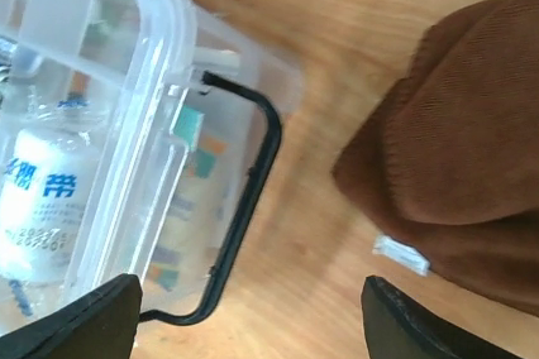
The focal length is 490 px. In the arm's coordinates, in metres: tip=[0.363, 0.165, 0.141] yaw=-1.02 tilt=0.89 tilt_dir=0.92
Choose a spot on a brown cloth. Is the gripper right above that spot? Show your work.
Brown cloth: pixel (518, 159)
Where the gripper would land: (356, 248)
Offset right in the picture ~ 0.076 m
Offset up in the picture ~ 0.044 m
Picture right, in the arm's axes = (cos(yaw), sin(yaw)) = (cos(-1.02), sin(-1.02)) = (0.523, -0.852)
Picture up, in the arm's axes = (-sin(yaw), cos(yaw)) = (0.852, 0.523)
Move = offset right * picture right + offset up * picture up = 0.076 * (0.523, -0.852) + 0.044 * (0.852, 0.523) = (0.077, -0.042) m
Target = tip + move = (0.363, 0.165) + (0.077, -0.042) = (0.440, 0.123) m
Distance to move = sqrt(0.077**2 + (-0.042)**2) = 0.088 m
Lined up (within 0.02 m)? 0.088 >= 0.02, so no
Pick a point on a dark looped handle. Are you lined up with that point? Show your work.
Dark looped handle: pixel (258, 175)
Where the gripper would land: (356, 248)
Offset right in the picture ~ -0.023 m
Offset up in the picture ~ 0.037 m
Picture right, in the arm's axes = (cos(yaw), sin(yaw)) = (cos(-1.02), sin(-1.02)) = (0.523, -0.852)
Picture up, in the arm's axes = (-sin(yaw), cos(yaw)) = (0.852, 0.523)
Move = offset right * picture right + offset up * picture up = -0.023 * (0.523, -0.852) + 0.037 * (0.852, 0.523) = (0.019, 0.039) m
Target = tip + move = (0.363, 0.165) + (0.019, 0.039) = (0.382, 0.204) m
Distance to move = sqrt(0.019**2 + 0.039**2) = 0.043 m
Lined up (within 0.02 m)? 0.043 >= 0.02, so no
